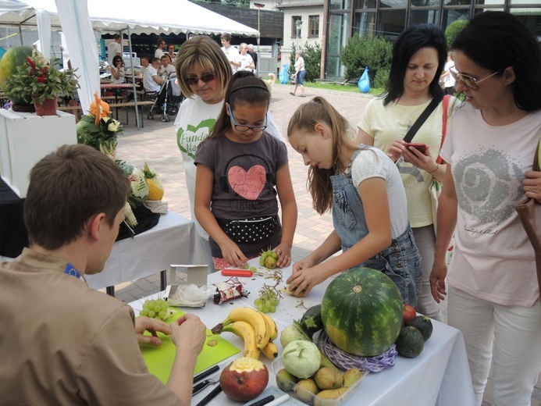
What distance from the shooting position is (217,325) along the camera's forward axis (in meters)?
1.72

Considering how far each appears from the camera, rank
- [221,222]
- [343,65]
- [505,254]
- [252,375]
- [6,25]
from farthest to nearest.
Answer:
[343,65], [6,25], [221,222], [505,254], [252,375]

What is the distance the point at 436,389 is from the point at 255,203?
135 centimetres

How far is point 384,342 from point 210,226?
1311mm

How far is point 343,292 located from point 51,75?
2.37 m

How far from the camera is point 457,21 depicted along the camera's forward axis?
18.2m

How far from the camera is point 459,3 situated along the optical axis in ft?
65.1

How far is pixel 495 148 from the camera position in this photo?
188 cm

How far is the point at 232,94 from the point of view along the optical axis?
2.48 metres

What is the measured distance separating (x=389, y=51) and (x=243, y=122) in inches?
825

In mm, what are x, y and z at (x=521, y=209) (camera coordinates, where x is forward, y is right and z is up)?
(1703, 937, -25)

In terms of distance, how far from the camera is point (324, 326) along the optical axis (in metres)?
1.60

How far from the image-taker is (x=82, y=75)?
488cm

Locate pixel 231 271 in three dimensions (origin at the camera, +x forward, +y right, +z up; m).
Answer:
(2.25, -0.19, -0.34)

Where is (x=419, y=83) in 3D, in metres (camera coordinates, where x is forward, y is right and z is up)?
(2.73, 0.89, 0.72)

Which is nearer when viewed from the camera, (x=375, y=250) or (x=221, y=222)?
(x=375, y=250)

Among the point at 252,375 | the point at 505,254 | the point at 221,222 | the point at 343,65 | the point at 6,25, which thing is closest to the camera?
the point at 252,375

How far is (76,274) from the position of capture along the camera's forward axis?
3.87 ft

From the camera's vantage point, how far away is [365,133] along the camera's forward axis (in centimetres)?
292

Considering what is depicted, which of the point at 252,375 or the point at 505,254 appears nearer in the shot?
the point at 252,375

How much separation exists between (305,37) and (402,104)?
1144 inches

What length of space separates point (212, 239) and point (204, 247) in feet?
1.01

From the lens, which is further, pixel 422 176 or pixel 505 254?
pixel 422 176
